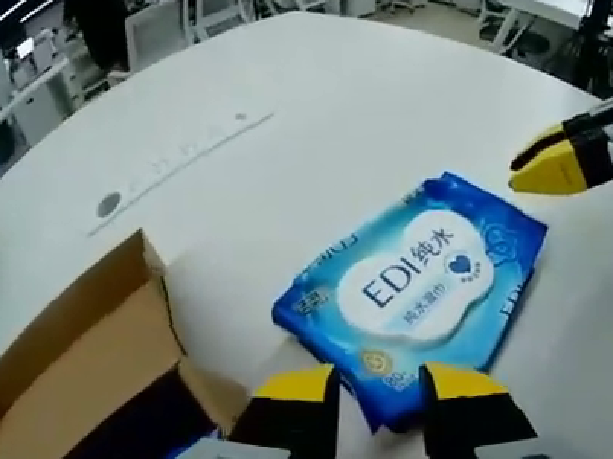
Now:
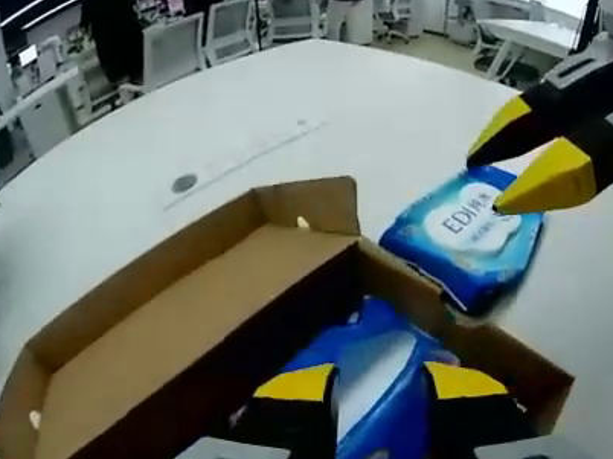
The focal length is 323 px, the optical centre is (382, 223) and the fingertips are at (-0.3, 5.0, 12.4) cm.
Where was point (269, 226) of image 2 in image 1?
[146, 287]
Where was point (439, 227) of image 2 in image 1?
[357, 297]
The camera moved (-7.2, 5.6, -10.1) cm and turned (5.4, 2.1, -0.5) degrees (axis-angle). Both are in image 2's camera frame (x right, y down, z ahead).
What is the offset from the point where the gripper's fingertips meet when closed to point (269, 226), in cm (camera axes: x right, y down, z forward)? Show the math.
Match in image 1: (146, 287)
Lens distortion: too large to triangulate
Estimated depth ≈ 30.0 cm
Right of the camera ≈ -11.0 cm
Down from the camera ≈ 0.3 cm
From the fingertips = (right, down, depth) − fingertips = (-11.0, 0.3, 30.0) − (-0.3, 5.0, 12.4) = (-10.7, -4.7, 17.6) cm
Between the fingers? no
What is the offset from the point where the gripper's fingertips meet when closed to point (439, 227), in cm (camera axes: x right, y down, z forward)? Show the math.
Match in image 1: (357, 297)
Lens distortion: small
Without the rotation = (357, 297) rotated by (-5.4, -2.1, 0.5) degrees = (343, 330)
Disparity in y = 330 − 227 = 103 px
Pixels from centre = 330 − 223 = 107 px
Depth = (focal length × move down − pixels from centre × move ahead) / disparity = (323 × 5.6 − 107 × (-10.1)) / 103 = (1808.8 − (-1080.7)) / 103 = 2889.5 / 103 = 28.1 cm
Right of the camera ≈ 5.1 cm
Down from the camera ≈ 0.4 cm
From the fingertips = (right, down, depth) − fingertips = (5.1, 0.4, 28.1) − (-0.3, 5.0, 12.4) = (5.4, -4.6, 15.7) cm
Between the fingers? no
